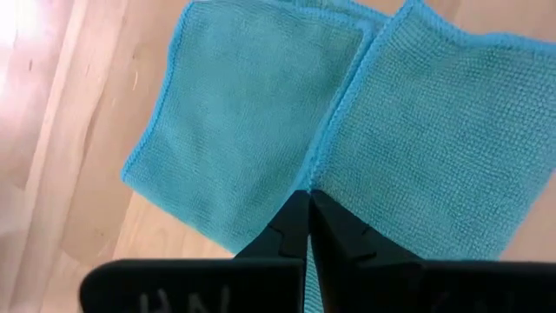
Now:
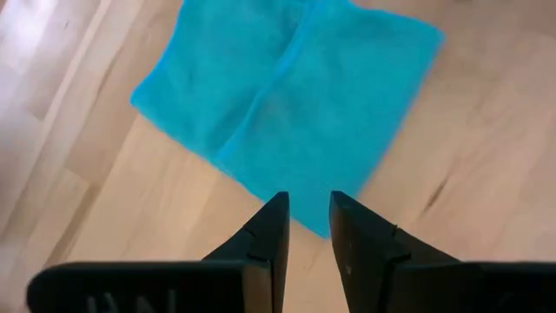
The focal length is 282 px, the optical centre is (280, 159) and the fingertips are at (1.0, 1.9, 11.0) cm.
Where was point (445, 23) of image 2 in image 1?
out of view
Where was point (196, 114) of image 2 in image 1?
[210, 191]
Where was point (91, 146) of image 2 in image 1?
[86, 224]
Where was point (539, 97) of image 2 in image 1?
out of view
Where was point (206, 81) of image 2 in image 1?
[219, 145]
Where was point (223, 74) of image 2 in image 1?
[242, 135]
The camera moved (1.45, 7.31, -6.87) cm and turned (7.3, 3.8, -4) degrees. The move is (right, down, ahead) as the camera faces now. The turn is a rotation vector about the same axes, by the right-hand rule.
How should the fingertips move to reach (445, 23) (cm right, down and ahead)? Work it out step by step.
Match in image 1: out of view, so can't triangulate
Depth ≈ 19.8 cm
Right of the camera = (x - centre x) × depth / focal length = (445 - 280) × 19.8 / 282 = 11.6 cm
Down from the camera = (y - centre y) × depth / focal length = (23 - 159) × 19.8 / 282 = -9.5 cm
Offset = (right, down, depth) - fingertips = (11.6, -9.5, 19.8) - (1.0, 1.9, 11.0) = (10.6, -11.4, 8.8) cm
Is that point where the fingertips would close? no
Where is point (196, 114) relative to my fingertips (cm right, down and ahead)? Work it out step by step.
Match in image 1: (210, 191)
Lens distortion: small
Corrected for the turn = (210, 191) rotated by (-7.3, -3.8, 4) degrees = (185, 223)
Shift in y = 223 - 114 = 109 px
Pixels from centre = 223 - 159 = 64 px
Depth = (focal length × move down - pixels from centre × move ahead) / shift = (282 × 7.31 - 64 × (-6.87)) / 109 = (2061.42 - (-439.68)) / 109 = 2501.1 / 109 = 22.9 cm
Right of the camera = (x - centre x) × depth / focal length = (196 - 280) × 22.9 / 282 = -6.8 cm
Down from the camera = (y - centre y) × depth / focal length = (114 - 159) × 22.9 / 282 = -3.7 cm
Offset = (right, down, depth) - fingertips = (-6.8, -3.7, 22.9) - (1.0, 1.9, 11.0) = (-7.8, -5.6, 11.9) cm
Is that point where the fingertips would close? no
